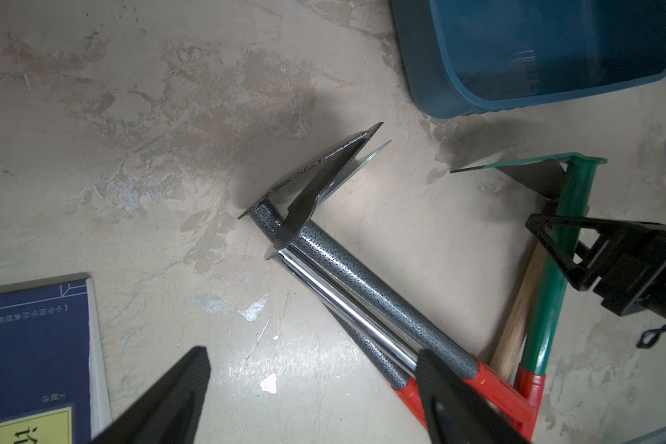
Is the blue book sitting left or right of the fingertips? Left
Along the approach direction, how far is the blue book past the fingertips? Around 0.057 m
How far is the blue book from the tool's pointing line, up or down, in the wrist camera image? Down 0.088 m
